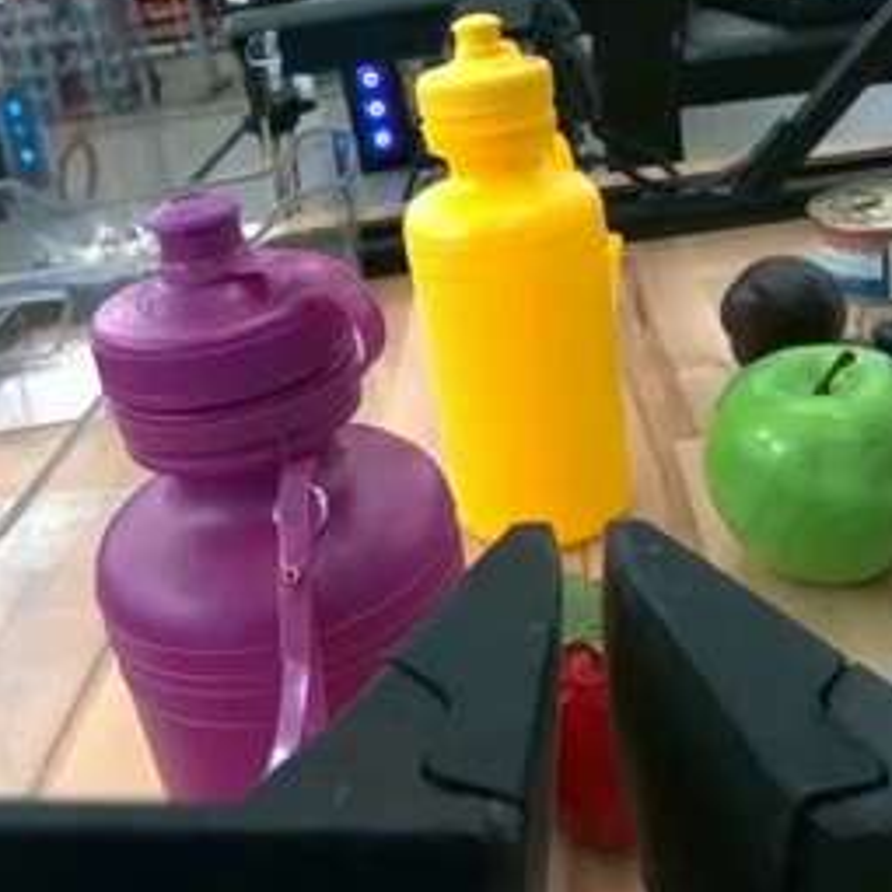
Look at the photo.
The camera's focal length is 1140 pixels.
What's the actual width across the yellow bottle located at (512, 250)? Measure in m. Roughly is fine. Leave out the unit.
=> 0.07
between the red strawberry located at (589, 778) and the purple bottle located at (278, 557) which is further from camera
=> red strawberry
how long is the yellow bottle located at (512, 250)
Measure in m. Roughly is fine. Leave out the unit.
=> 0.20
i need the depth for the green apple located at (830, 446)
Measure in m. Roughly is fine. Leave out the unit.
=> 0.36
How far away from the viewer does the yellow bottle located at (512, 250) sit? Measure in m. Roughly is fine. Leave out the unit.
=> 0.39
